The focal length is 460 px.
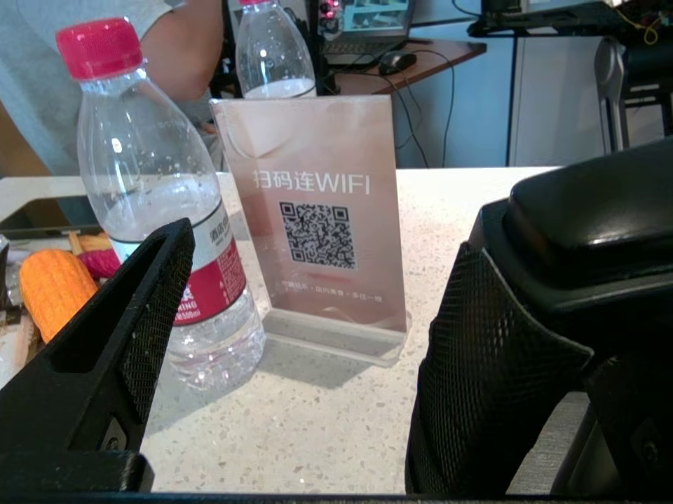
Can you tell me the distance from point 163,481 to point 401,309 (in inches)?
6.51

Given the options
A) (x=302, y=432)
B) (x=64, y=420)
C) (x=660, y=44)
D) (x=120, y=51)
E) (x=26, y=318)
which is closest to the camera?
(x=64, y=420)

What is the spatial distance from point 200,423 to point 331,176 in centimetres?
16.3

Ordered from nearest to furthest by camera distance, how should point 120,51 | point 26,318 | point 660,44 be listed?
point 120,51 → point 26,318 → point 660,44

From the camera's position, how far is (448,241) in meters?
0.377

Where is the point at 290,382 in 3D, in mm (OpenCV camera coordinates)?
(-29, 82, 283)

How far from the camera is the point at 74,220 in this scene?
50.5 centimetres

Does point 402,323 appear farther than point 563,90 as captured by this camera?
No

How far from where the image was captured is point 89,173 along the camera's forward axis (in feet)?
0.680

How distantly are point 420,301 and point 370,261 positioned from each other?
7.5cm

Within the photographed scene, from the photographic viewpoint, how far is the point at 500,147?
180.3 centimetres

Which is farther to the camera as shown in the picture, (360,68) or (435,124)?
(435,124)

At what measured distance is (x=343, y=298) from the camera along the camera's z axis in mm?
295

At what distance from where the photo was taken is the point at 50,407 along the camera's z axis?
70 millimetres

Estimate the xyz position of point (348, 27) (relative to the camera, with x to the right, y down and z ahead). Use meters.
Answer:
(0.036, -0.685, 1.392)

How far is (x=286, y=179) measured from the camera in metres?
0.258

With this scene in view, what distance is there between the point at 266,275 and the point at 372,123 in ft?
0.454

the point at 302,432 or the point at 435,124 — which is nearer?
the point at 302,432

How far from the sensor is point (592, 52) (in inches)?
57.59

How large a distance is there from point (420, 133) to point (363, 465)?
1.775 meters

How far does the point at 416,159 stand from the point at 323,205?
66.69 inches

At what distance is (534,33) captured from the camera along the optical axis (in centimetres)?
120.9

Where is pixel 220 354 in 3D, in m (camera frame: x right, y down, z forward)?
(-0.069, 0.061, 0.269)
